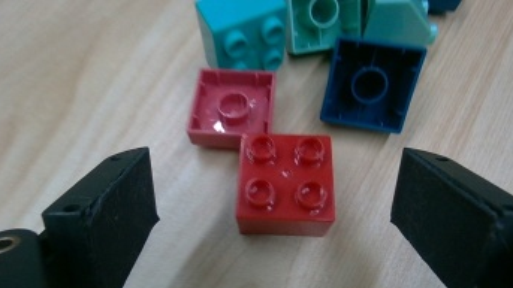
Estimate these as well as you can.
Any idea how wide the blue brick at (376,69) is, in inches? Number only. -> 1.2
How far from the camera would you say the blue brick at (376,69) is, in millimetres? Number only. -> 120
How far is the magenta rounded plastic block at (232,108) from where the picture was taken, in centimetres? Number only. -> 13.2
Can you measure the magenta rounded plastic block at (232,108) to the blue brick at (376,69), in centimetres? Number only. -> 5.7
